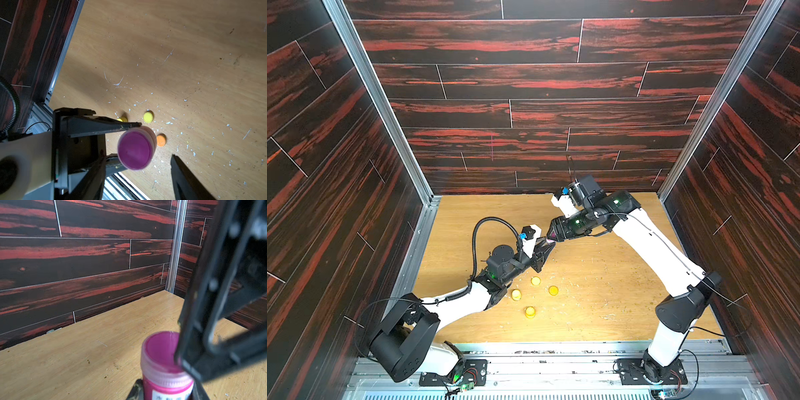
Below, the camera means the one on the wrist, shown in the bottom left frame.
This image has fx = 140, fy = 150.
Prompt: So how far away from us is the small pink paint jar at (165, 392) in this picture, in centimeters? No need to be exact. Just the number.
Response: 7

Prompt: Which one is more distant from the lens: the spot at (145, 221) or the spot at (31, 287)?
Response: spot at (145, 221)

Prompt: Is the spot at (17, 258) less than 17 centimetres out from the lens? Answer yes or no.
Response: no

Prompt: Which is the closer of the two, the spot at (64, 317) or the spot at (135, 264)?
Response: spot at (64, 317)

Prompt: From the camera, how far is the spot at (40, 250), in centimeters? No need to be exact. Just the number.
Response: 41

